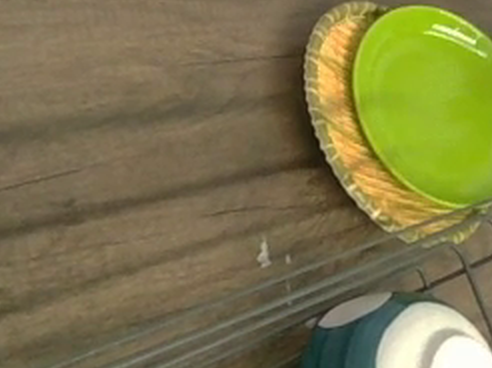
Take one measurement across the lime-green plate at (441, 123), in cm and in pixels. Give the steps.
Real span: about 15.2 cm
Edges: (412, 6), (467, 205)
Apparent span = sqrt((467 - 412)^2 + (205 - 6)^2) = 206 px
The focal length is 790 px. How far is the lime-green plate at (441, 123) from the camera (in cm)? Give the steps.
Distance = focal length * real span / apparent span = 790 * 15.2 / 206 = 58.3 cm
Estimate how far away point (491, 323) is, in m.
0.53
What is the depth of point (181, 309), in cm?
38.6
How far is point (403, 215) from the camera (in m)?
0.50
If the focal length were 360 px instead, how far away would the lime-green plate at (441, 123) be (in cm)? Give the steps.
Distance = focal length * real span / apparent span = 360 * 15.2 / 206 = 26.6 cm
